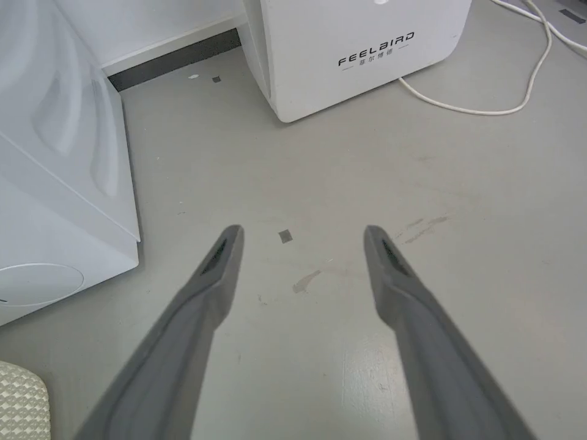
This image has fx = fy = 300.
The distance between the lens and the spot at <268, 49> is 0.44 m.
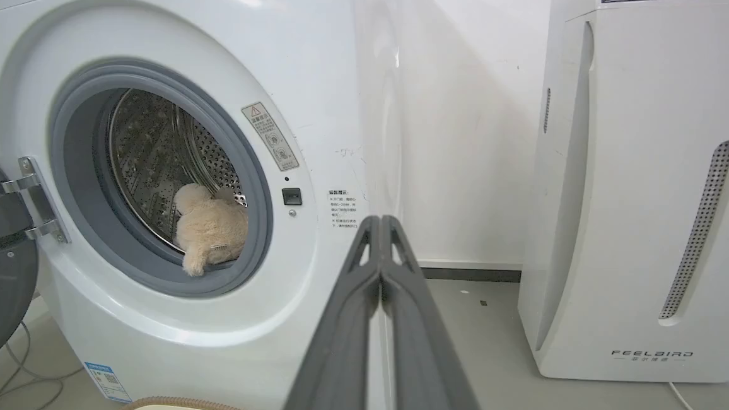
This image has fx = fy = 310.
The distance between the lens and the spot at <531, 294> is 0.66 m.
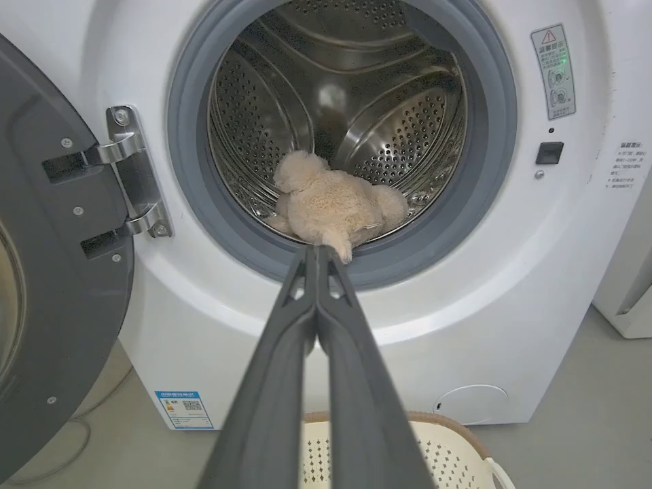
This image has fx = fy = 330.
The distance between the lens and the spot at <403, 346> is 0.44 m.
